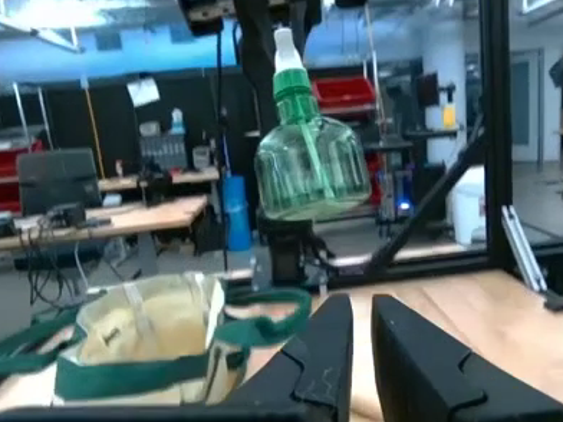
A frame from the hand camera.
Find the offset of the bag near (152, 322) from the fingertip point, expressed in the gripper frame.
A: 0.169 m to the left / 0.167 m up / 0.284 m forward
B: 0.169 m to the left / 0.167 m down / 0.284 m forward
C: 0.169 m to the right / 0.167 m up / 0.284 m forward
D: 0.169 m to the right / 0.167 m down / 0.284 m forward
B
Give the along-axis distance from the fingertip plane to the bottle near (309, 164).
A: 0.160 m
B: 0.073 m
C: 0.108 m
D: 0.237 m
D
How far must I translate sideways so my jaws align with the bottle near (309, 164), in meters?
0.020 m to the left
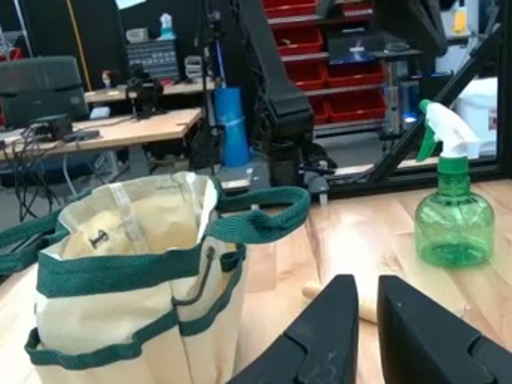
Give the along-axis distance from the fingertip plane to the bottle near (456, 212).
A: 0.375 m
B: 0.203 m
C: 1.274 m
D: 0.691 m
A
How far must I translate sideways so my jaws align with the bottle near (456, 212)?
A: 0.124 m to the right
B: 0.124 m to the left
A
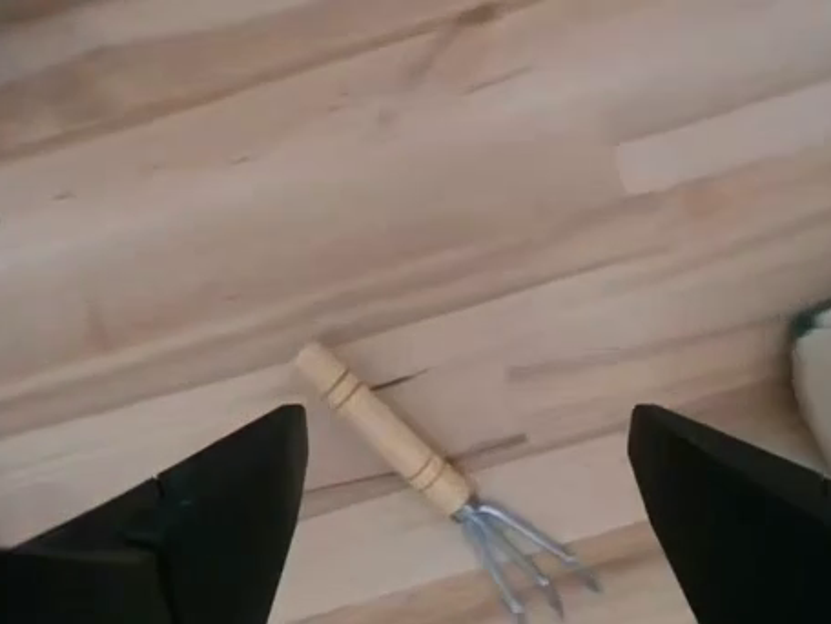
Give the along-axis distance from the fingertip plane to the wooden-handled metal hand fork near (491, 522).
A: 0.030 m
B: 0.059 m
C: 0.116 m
C
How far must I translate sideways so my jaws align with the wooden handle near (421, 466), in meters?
0.010 m to the left
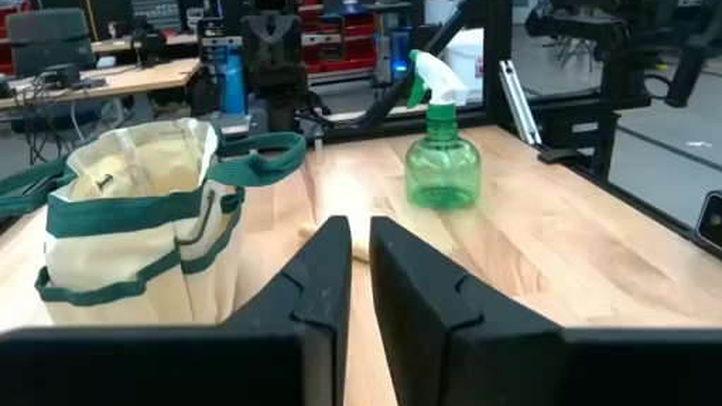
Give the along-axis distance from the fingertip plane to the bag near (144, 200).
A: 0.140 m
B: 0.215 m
A
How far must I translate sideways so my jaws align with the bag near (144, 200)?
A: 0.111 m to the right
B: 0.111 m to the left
B
